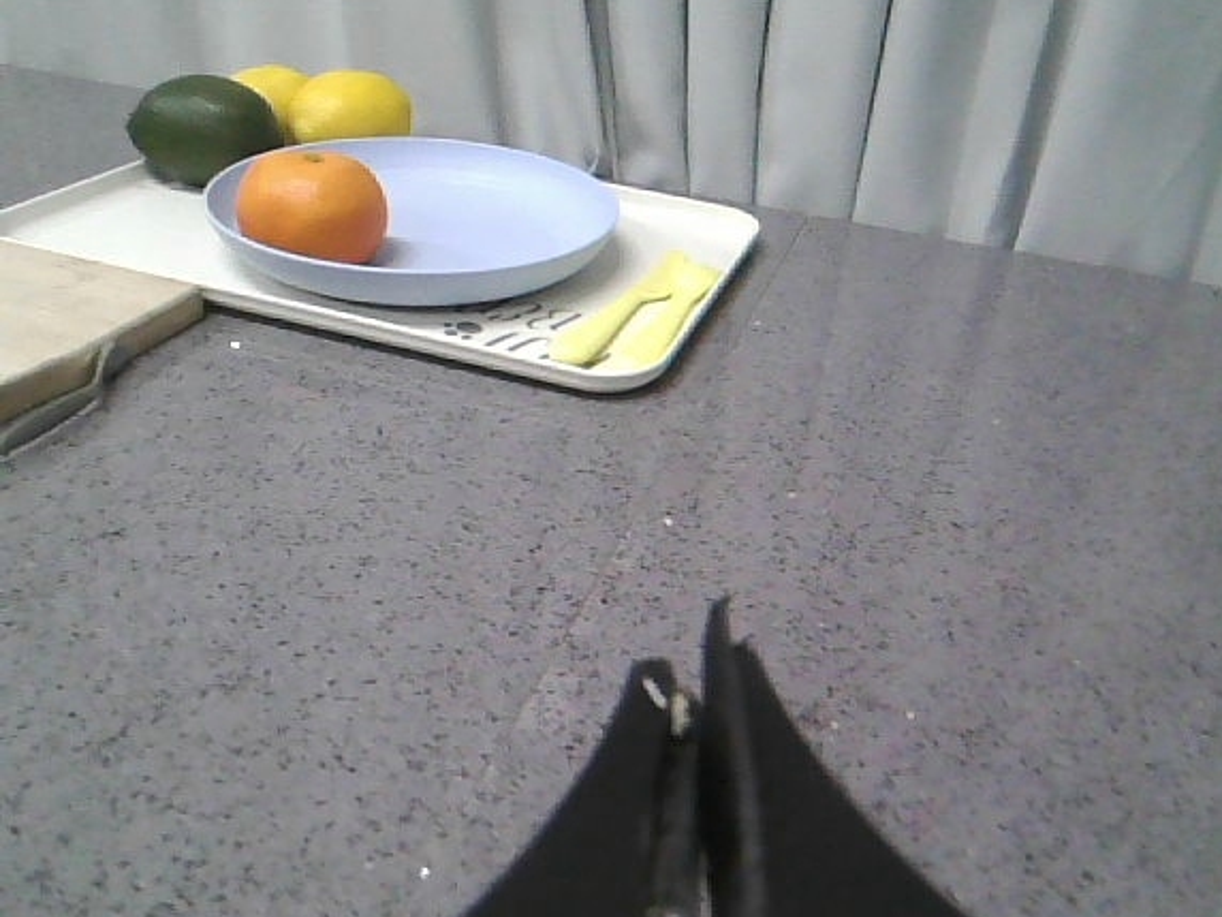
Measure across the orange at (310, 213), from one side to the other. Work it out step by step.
Physical span ~ 5.6 cm
Edges: (304, 253), (321, 150)
Span in pixels = sqrt((321 - 304)**2 + (253 - 150)**2) = 104 px
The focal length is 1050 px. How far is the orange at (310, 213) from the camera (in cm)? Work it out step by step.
Depth = focal length * physical span / span in pixels = 1050 * 5.6 / 104 = 56.5 cm
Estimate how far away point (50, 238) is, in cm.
57.2
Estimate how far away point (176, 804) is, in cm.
27.9
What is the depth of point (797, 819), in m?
0.080
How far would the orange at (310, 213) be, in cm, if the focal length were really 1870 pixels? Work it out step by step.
Depth = focal length * physical span / span in pixels = 1870 * 5.6 / 104 = 100.7 cm
